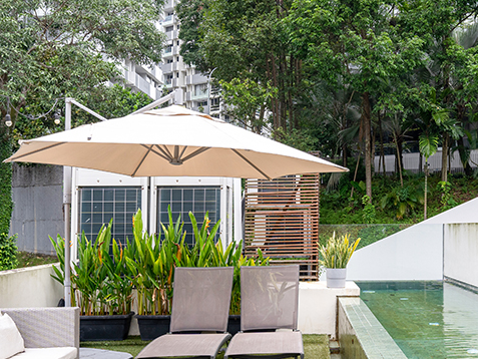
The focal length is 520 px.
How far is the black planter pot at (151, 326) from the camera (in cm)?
565.2
